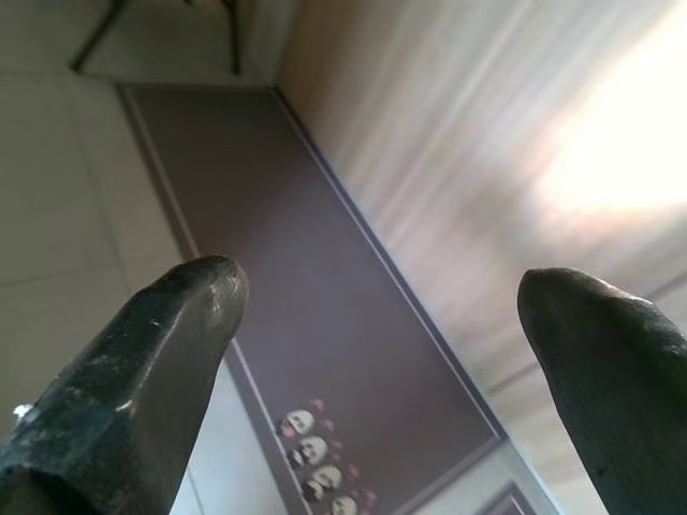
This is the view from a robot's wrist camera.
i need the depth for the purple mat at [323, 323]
Estimated at 34.9 inches.

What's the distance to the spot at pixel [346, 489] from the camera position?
Approximately 29.4 inches.

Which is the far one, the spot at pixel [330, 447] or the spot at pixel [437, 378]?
My answer is the spot at pixel [437, 378].

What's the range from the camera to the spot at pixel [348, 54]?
38.5 inches from the camera.

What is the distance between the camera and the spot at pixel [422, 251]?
About 39.0 inches from the camera.

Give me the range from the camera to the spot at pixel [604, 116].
The camera is 23.7 inches from the spot at pixel [604, 116].

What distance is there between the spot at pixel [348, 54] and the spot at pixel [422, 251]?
I get 18.8 inches.

